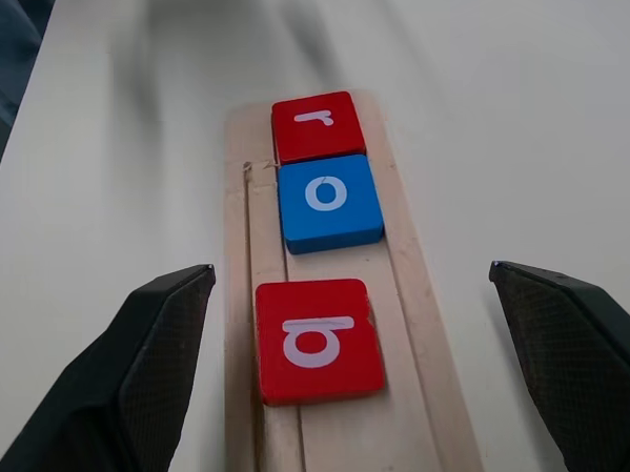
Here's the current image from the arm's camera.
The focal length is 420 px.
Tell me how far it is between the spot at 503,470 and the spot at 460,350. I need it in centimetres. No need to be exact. Around 3cm, point to point.
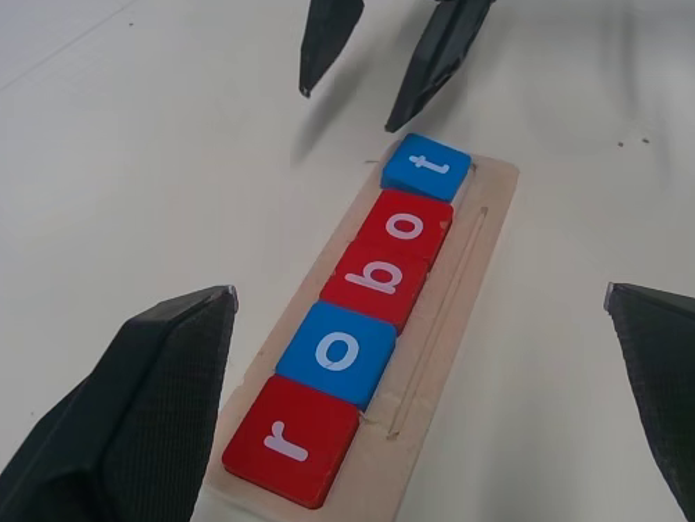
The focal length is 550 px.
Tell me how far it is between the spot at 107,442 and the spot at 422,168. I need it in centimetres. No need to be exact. Around 19cm, point to point.
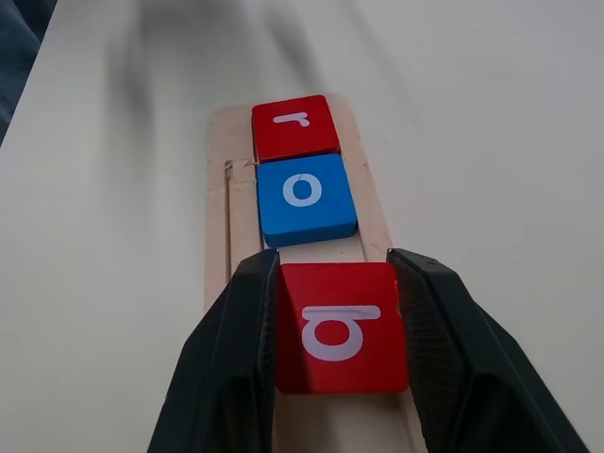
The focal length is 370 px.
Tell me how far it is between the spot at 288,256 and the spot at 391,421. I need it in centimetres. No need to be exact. Around 6cm, point to point.
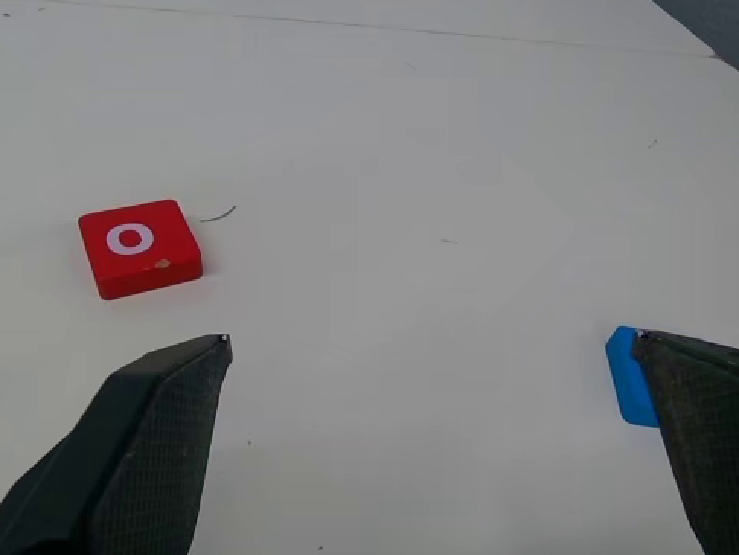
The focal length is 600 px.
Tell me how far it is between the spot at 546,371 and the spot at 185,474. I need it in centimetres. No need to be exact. Around 15cm, point to point.
